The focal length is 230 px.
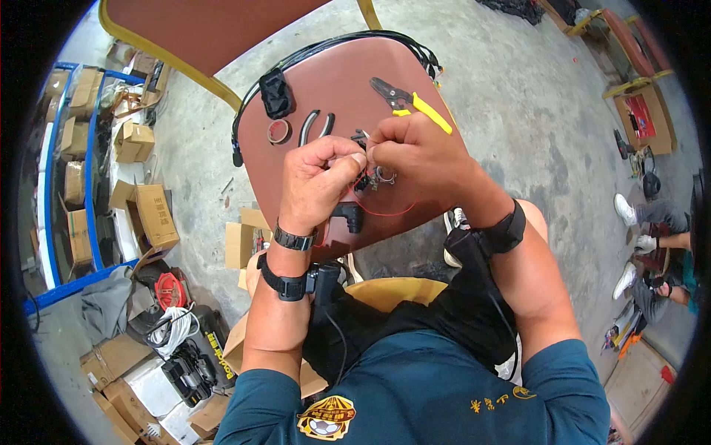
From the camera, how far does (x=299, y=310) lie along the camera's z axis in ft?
0.964

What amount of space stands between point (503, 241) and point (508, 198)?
4.8 cm

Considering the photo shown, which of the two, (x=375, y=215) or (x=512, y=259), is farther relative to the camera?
(x=375, y=215)

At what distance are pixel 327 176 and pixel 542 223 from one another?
0.316 m

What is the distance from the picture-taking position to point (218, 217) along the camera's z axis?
37.45 inches

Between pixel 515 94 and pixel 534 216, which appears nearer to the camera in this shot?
pixel 534 216

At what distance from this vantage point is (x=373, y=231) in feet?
1.237

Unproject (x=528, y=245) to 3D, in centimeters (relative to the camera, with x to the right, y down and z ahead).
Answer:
(19.0, 2.2, 20.6)

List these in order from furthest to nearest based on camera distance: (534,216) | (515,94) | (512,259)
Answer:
(515,94)
(534,216)
(512,259)

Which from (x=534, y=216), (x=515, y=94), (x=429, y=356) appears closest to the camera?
(x=534, y=216)

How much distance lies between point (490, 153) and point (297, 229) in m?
0.789

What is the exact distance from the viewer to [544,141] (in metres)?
0.674

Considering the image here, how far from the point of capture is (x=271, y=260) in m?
0.265

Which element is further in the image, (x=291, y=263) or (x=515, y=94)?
(x=515, y=94)

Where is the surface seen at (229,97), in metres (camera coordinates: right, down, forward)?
(-0.302, -0.295, 0.393)

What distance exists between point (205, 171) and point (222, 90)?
2.424ft

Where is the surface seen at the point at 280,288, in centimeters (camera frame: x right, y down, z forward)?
(-10.2, 7.9, 26.9)

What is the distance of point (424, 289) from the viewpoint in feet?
1.821

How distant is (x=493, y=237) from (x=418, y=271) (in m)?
0.553

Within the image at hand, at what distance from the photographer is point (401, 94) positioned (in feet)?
1.093

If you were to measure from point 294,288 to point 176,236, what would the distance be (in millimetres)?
1252

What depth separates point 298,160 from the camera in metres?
0.219

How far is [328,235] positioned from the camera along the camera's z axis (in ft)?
1.267
